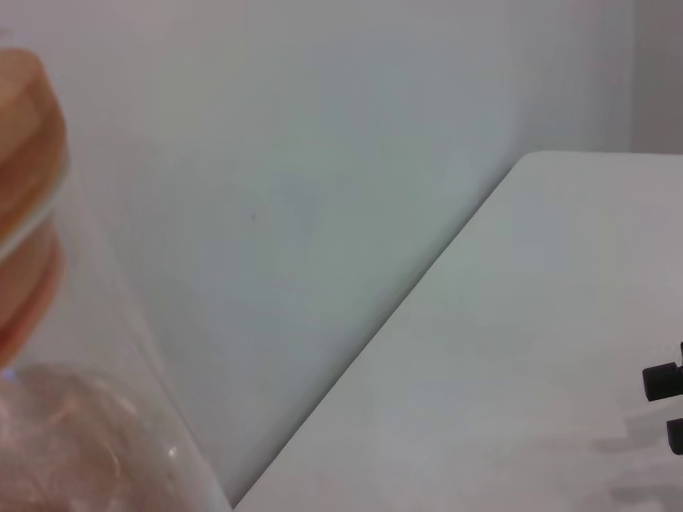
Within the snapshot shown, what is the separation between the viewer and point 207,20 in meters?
0.351

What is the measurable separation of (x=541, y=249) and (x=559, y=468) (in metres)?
0.240

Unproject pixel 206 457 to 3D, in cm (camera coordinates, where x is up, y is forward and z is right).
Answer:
(-12.2, 40.2, -7.9)

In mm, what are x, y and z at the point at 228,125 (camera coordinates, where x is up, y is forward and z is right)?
(77, 375, -61)

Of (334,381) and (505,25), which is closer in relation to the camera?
(334,381)

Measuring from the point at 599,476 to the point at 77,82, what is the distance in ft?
1.143

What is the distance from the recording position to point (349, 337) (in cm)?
51.4

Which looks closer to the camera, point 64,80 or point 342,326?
point 64,80

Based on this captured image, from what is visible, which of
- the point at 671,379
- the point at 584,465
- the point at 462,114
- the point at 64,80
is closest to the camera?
the point at 64,80

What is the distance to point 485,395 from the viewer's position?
1.467 feet

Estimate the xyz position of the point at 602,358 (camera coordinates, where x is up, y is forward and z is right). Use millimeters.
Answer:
(-69, 455, 186)

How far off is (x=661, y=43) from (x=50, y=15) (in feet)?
3.304

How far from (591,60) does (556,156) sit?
0.242 m

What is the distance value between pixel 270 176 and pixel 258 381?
136 millimetres

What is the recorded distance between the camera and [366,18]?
46.6 cm

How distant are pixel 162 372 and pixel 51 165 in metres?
0.278

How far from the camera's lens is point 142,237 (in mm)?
338

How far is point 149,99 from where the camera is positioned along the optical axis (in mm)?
329

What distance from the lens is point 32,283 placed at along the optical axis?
0.345 ft

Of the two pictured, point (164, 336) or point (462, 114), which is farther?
point (462, 114)

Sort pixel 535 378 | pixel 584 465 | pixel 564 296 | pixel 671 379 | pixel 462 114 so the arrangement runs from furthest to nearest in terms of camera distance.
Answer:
pixel 462 114 > pixel 564 296 > pixel 535 378 > pixel 584 465 > pixel 671 379

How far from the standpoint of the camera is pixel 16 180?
3.59 inches

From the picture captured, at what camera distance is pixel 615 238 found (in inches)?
22.58
